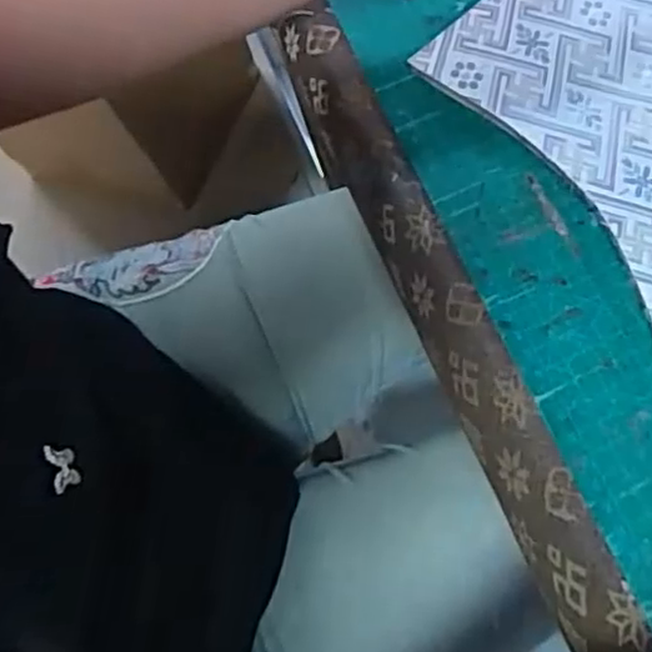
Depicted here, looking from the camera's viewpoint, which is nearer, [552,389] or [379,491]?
[552,389]

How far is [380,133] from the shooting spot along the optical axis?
0.386 m

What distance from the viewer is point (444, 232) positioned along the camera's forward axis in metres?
0.359

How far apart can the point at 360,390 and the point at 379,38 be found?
0.259m

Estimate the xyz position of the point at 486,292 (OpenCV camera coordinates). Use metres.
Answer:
(0.076, -0.015, 0.344)

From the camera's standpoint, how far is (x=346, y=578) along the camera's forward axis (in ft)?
1.466

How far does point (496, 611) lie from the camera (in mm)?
434

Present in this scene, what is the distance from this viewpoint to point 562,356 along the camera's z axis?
0.325 m

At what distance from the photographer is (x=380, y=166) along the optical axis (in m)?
0.383

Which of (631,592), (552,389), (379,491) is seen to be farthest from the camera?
(379,491)

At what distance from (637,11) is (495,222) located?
0.152 m

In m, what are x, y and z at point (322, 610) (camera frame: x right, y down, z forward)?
(0.004, 0.147, 0.443)

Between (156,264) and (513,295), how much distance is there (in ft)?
0.946

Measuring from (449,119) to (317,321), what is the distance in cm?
20.0

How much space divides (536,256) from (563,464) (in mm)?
94

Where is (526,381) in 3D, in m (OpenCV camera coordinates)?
(0.089, 0.024, 0.326)

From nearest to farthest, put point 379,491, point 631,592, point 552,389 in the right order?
point 631,592
point 552,389
point 379,491

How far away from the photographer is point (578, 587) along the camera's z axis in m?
0.310

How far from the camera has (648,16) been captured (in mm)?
363

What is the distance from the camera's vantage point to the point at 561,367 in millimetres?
323

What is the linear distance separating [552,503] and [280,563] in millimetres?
203

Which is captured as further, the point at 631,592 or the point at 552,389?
the point at 552,389
